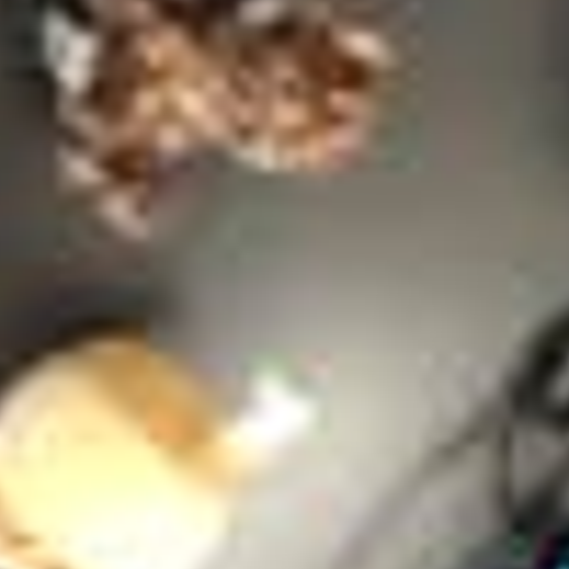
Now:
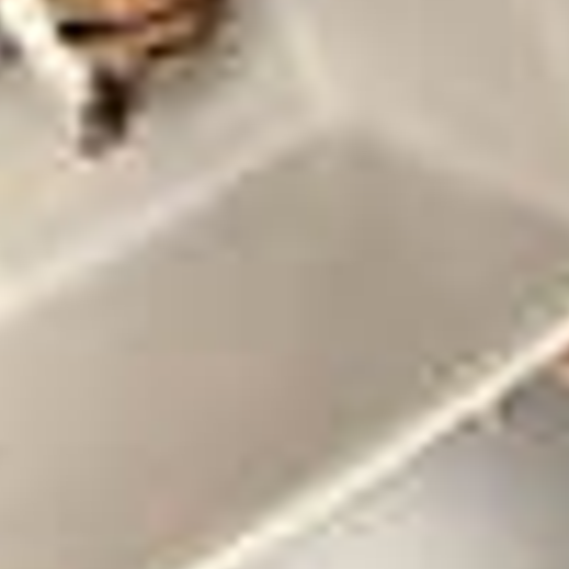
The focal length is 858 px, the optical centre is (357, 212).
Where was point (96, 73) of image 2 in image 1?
out of view
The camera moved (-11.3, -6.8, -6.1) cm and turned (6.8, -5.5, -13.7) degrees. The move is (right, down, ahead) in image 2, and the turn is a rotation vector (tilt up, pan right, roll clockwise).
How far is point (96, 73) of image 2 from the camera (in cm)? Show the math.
In image 1: out of view, so can't triangulate
Depth by eye ≈ 27.2 cm
